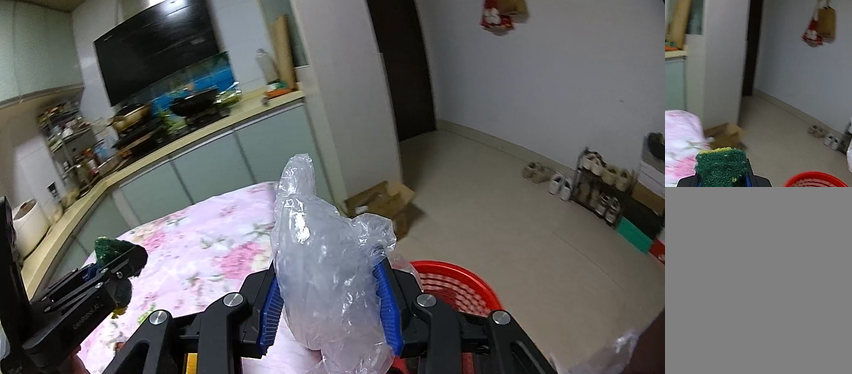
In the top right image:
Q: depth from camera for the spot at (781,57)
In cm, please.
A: Approximately 228.7 centimetres
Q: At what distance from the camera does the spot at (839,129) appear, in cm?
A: Approximately 185.8 centimetres
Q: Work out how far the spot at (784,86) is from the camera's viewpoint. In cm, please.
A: Approximately 234.2 centimetres
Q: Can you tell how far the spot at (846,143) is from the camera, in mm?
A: Approximately 1577 millimetres
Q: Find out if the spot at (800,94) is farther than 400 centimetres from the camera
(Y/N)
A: N
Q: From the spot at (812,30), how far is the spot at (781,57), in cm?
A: Approximately 62.8 centimetres
